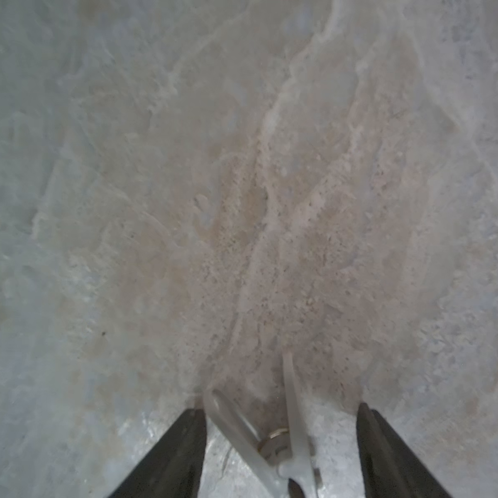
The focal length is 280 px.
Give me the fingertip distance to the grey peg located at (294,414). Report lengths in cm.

0.3 cm

